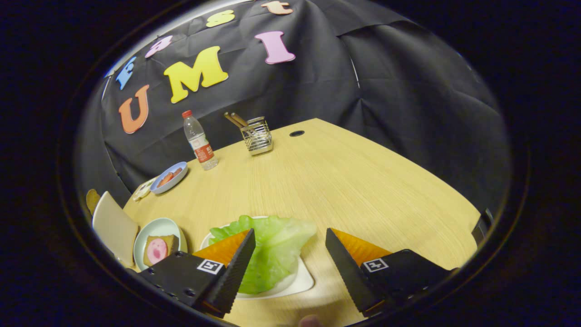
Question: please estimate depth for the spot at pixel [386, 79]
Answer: 473 millimeters.

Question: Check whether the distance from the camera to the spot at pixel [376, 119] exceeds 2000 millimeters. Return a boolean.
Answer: False

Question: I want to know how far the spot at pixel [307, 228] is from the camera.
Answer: 162 millimeters.

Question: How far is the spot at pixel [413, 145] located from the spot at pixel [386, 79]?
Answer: 397 millimeters.

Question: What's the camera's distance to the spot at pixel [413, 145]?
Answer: 525 millimeters.

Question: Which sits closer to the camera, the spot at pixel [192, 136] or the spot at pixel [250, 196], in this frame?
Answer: The spot at pixel [250, 196].

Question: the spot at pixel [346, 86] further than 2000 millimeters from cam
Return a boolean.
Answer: False

